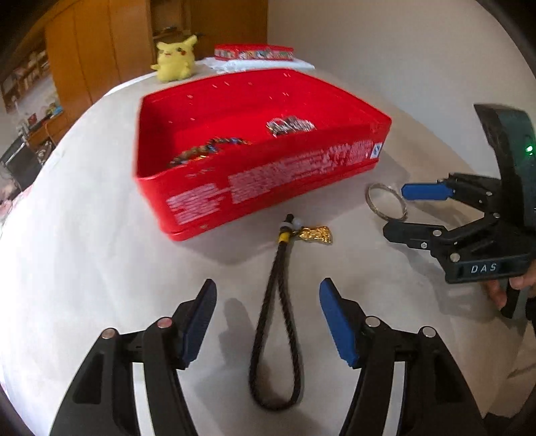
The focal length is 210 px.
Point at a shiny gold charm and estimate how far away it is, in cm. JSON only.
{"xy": [308, 233], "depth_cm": 15.9}
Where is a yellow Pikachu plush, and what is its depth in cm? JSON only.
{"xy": [176, 64], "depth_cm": 42.5}
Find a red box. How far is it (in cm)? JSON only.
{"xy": [198, 196], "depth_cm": 13.1}
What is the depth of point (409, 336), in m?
0.063
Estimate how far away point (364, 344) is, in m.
0.064
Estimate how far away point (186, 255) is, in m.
0.148
